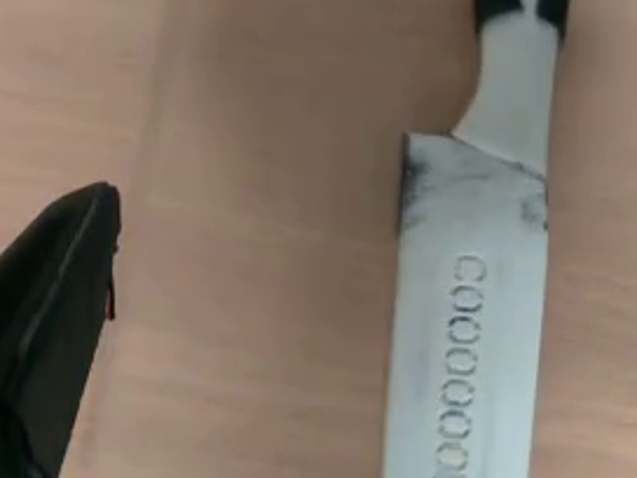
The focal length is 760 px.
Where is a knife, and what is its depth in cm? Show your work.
Location: (471, 249)
Edges: (402, 214), (546, 226)
Size in the image = sqrt((546 - 402)**2 + (226 - 214)**2) = 144 px
Physical size ~ 4.7 cm
Distance = focal length * physical size / size in the image = 760 * 4.7 / 144 = 24.8 cm
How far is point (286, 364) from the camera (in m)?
0.249
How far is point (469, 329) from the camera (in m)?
0.236
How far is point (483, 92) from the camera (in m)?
0.247
